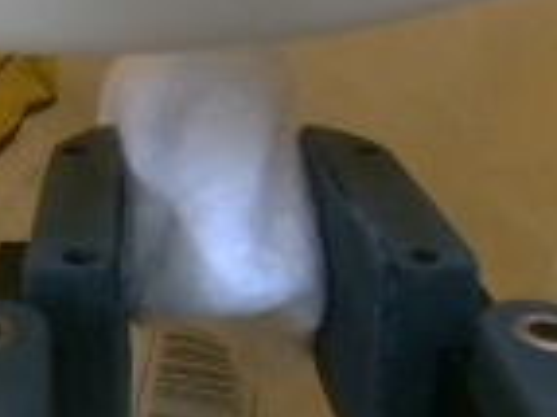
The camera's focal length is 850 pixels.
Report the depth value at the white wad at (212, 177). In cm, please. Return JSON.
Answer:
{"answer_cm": 9.7}
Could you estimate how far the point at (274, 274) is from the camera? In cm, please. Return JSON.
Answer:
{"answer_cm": 9.2}
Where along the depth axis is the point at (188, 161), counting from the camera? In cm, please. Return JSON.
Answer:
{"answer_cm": 9.9}
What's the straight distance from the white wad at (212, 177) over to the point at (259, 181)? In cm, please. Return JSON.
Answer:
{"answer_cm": 0.5}
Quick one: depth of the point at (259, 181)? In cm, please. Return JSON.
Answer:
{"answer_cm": 9.8}
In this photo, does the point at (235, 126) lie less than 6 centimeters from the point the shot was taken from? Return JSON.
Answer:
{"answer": false}
